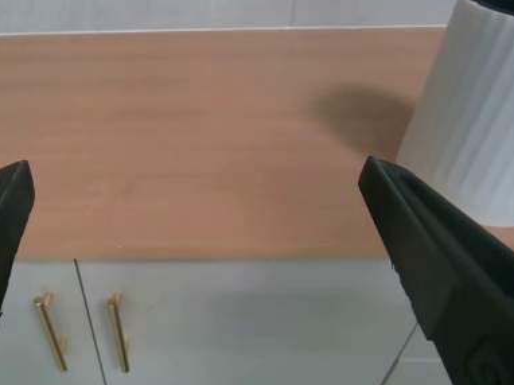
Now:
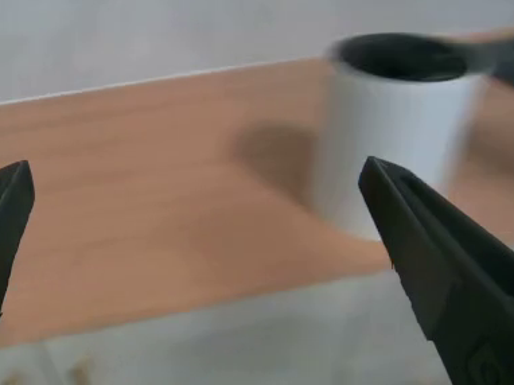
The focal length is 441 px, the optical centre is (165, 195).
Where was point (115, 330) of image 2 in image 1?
[156, 266]
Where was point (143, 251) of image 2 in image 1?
[199, 189]
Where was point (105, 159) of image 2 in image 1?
[171, 97]
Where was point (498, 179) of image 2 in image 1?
out of view
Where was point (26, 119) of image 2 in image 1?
[96, 51]
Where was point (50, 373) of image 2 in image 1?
[82, 301]
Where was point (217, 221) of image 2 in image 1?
[284, 172]
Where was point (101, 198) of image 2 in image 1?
[162, 133]
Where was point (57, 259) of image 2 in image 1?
[106, 184]
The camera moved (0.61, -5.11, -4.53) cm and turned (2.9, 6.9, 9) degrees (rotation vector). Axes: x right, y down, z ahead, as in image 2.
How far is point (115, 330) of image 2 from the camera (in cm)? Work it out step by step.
In image 1: (156, 266)
Lens distortion: small
Corrected for the turn = (156, 266) rotated by (-2.9, -6.9, -9) degrees = (116, 294)
Disparity in y = 294 - 330 = -36 px
Pixels from centre = 294 - 195 = 99 px
Depth = (focal length * move down - pixels from centre * move ahead) / disparity = (441 * (-5.11) - 99 * (-4.53)) / (-36) = (-2253.51 - (-448.47)) / (-36) = -1805.04 / (-36) = 50.1 cm
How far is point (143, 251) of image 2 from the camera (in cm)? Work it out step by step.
In image 1: (199, 189)
Lens distortion: small
Corrected for the turn = (199, 189) rotated by (-2.9, -6.9, -9) degrees = (146, 210)
Disparity in y = 210 - 251 = -41 px
Pixels from centre = 210 - 195 = 15 px
Depth = (focal length * move down - pixels from centre * move ahead) / disparity = (441 * (-5.11) - 15 * (-4.53)) / (-41) = (-2253.51 - (-67.95)) / (-41) = -2185.56 / (-41) = 53.3 cm
